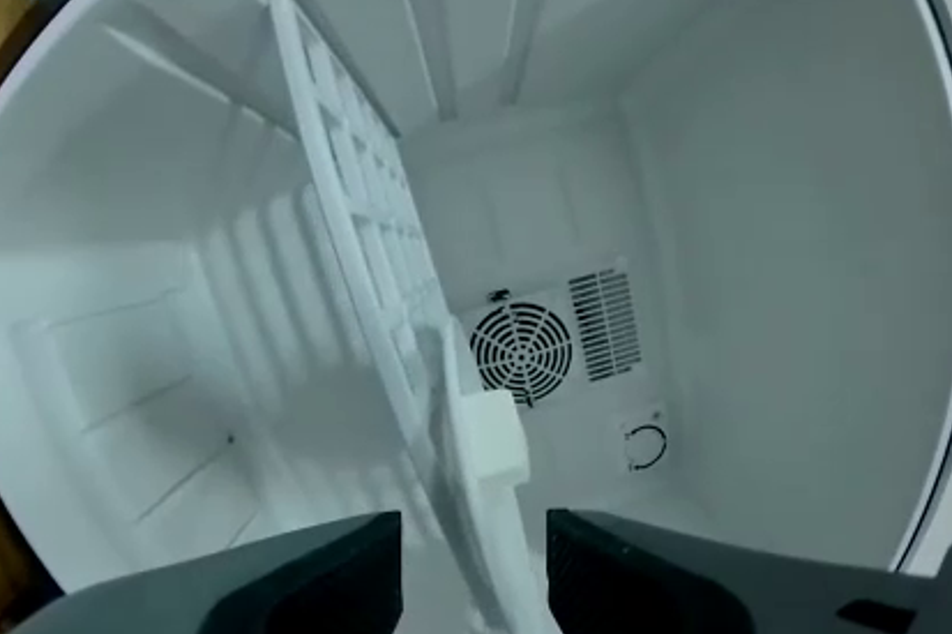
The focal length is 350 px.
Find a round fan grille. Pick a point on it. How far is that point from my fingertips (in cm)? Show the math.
Where the fingertips would meet: pixel (502, 511), depth: about 11.0 cm
Round fan grille: pixel (519, 344), depth: about 29.0 cm
Forward = object depth - fingertip depth = 29.0 - 11.0 = 18.0 cm
Right of the fingertips: about 2.6 cm
Down from the fingertips: about -6.0 cm
Total distance = sqrt(forward^2 + right^2 + down^2) = sqrt(18.0^2 + 2.6^2 + (-6.0)^2) = 19.2 cm
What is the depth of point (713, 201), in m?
0.193
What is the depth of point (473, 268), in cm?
27.8
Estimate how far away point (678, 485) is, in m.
0.308
